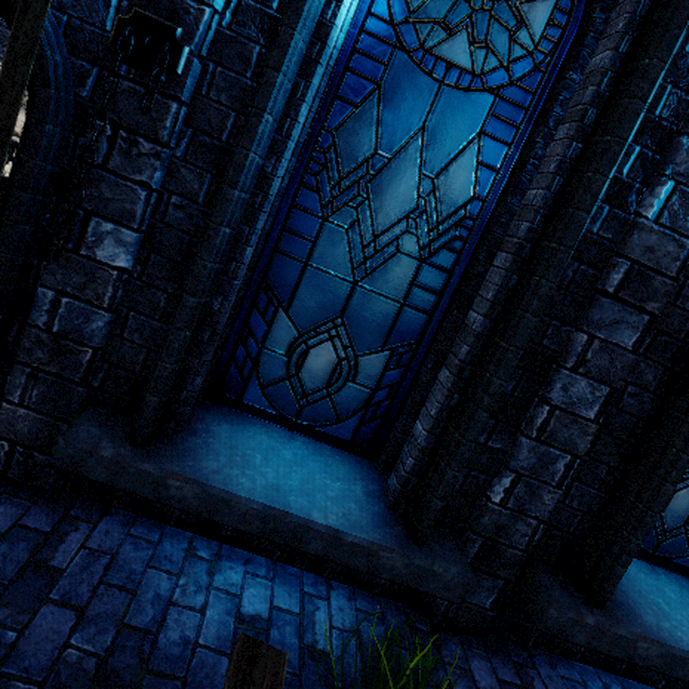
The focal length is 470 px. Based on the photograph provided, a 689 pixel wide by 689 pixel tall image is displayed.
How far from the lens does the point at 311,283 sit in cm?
315

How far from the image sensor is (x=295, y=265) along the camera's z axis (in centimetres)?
311

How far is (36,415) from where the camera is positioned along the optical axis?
2.77m

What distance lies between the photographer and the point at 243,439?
312 centimetres

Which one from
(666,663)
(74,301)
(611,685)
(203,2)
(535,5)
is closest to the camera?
(203,2)

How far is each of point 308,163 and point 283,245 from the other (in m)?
0.54

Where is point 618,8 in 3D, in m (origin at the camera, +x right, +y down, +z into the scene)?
(1.51, -1.86, 2.54)

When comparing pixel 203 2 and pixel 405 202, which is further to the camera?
pixel 405 202

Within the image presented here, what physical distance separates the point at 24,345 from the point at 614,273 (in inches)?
135

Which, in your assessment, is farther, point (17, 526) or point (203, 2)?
point (17, 526)

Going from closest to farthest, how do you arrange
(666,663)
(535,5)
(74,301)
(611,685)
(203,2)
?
(203,2)
(74,301)
(535,5)
(666,663)
(611,685)

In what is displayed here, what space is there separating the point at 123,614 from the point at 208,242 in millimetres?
1905

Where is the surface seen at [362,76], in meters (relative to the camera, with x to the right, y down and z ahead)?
(0.10, -1.67, 2.82)

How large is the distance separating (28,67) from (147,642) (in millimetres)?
2640

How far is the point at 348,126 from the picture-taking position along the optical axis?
2.90 metres

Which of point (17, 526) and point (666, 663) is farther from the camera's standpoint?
point (666, 663)

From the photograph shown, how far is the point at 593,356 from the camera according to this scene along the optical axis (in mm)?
2941

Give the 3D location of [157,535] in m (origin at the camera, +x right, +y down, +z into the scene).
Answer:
(-1.16, 1.17, 2.99)

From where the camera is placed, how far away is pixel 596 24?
2.75 m

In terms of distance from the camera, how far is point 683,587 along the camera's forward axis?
3.87m

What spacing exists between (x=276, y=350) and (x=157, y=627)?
1657mm

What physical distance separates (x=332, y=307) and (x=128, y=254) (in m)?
1.32

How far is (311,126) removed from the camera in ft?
9.45
